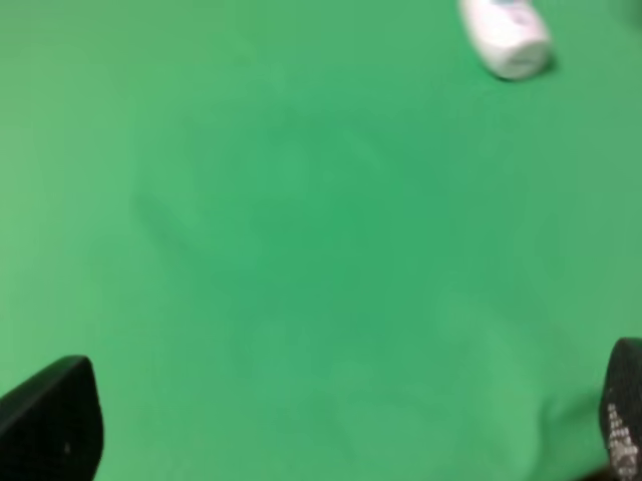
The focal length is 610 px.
Prompt: Range to point (399, 152)? Measure in millimetres.
Response: 412

Prompt: How far is point (384, 139) from me, looking through this camera? Measure in millimetres.
Response: 417

Prompt: Estimate depth: point (574, 287). Measure in millimetres.
Response: 367

Prompt: distance from camera to point (516, 254)? Measure in millimetres.
Response: 378

Prompt: How distant is point (424, 44) from point (384, 139)? Measure in millimetres.
Response: 91

Prompt: Is point (289, 35) out past 250 mm from the camera?
Response: Yes

